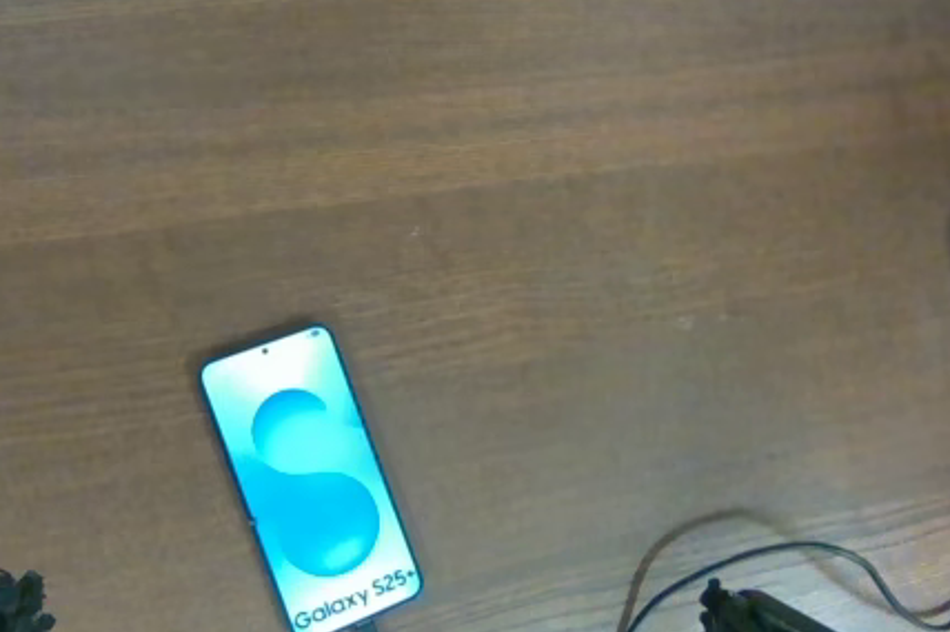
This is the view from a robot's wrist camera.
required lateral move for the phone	Left
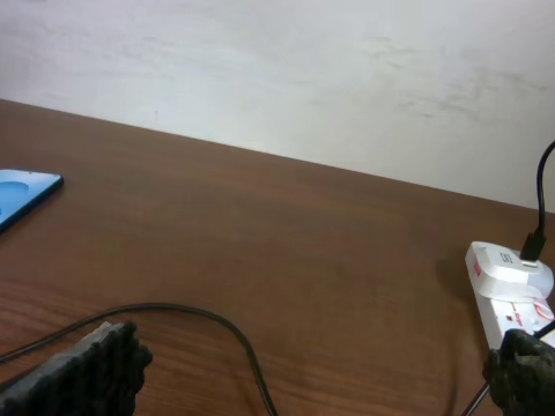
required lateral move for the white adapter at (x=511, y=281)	Right
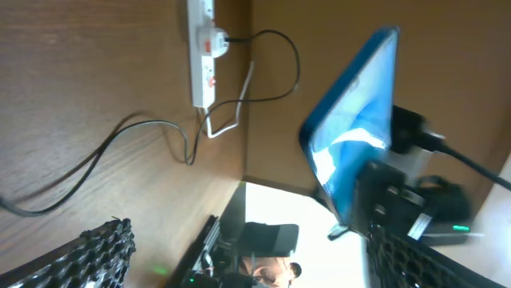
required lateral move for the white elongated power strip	Left
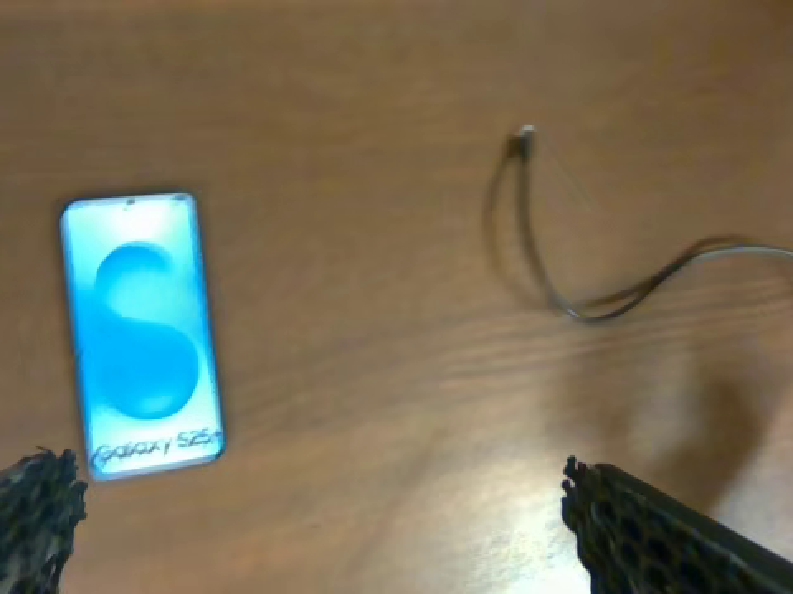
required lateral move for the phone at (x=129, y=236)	Left
